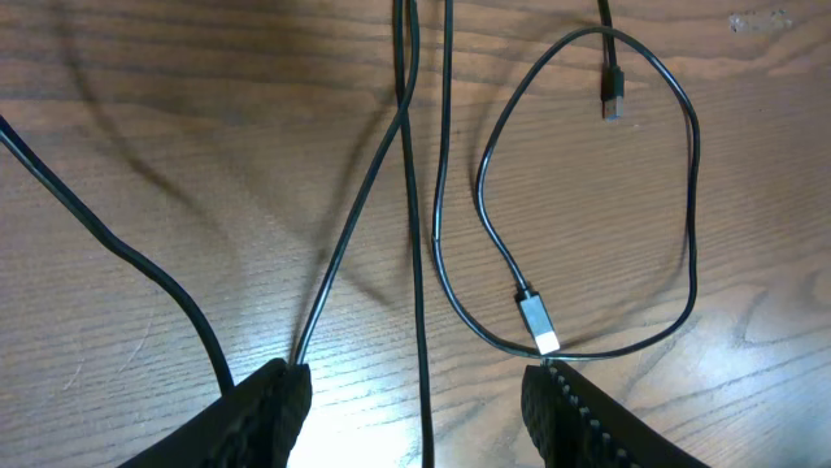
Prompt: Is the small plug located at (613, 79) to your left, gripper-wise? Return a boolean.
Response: False

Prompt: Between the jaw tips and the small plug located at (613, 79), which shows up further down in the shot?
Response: The jaw tips

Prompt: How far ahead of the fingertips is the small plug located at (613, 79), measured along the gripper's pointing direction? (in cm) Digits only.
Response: 23.3

